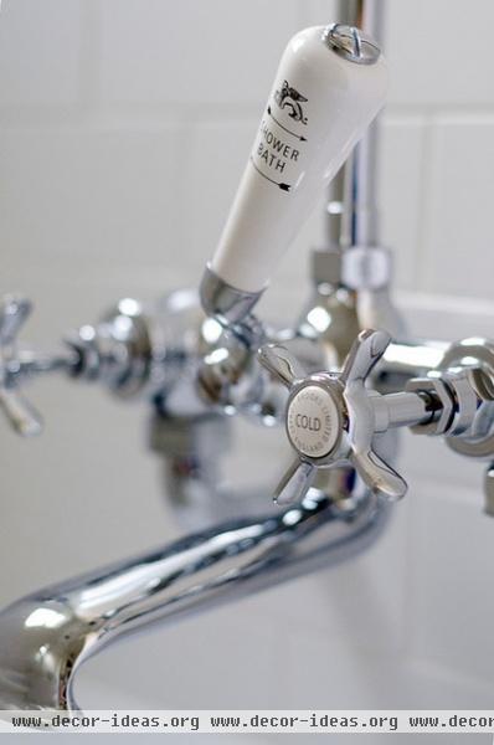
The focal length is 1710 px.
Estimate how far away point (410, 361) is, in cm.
69.0
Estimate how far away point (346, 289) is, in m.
0.723
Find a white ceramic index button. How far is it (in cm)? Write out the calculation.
Location: (313, 421)
Edge pixels: (310, 385), (315, 457)
Size in the image = √((315 - 310)² + (457 - 385)²) = 72 px
Actual size ≈ 2.5 cm
Distance from the camera = focal length · actual size / size in the image = 1710 · 2.5 / 72 = 59.4 cm
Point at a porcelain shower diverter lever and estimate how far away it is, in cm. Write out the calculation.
Location: (293, 158)
Edge pixels: (216, 314), (355, 29)
Size in the image = √((355 - 216)² + (314 - 29)²) = 317 px
Actual size ≈ 10.9 cm
Distance from the camera = focal length · actual size / size in the image = 1710 · 10.9 / 317 = 58.8 cm
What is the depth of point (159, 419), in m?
0.870
